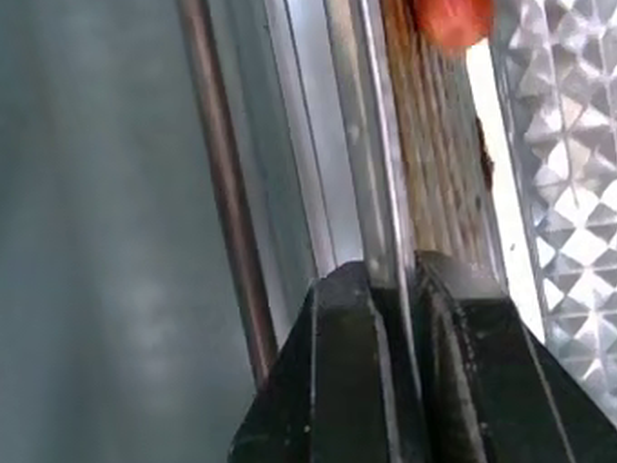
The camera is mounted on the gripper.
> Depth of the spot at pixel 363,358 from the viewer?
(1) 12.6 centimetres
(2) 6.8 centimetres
2
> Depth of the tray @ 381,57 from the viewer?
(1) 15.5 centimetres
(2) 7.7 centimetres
2
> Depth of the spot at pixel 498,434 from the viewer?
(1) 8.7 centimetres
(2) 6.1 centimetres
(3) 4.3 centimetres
2
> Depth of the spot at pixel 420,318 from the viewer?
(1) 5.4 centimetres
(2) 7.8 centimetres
2
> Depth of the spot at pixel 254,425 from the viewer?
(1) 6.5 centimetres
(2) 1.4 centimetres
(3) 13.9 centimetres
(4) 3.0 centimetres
1
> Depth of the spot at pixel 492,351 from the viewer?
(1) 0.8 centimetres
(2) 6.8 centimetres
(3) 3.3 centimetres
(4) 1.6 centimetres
2
